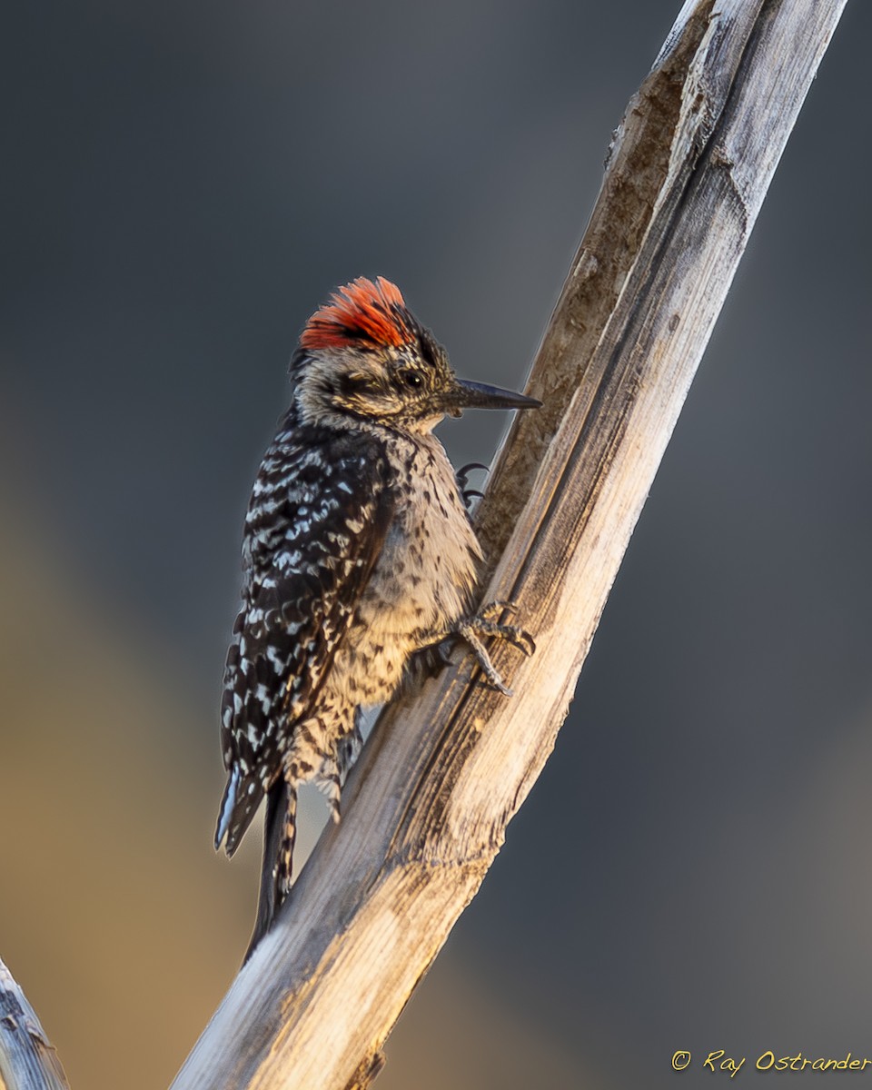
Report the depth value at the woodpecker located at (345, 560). 363 millimeters
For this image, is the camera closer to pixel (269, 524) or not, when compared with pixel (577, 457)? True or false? False
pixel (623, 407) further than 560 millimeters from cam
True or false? False
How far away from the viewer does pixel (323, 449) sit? 378 millimeters
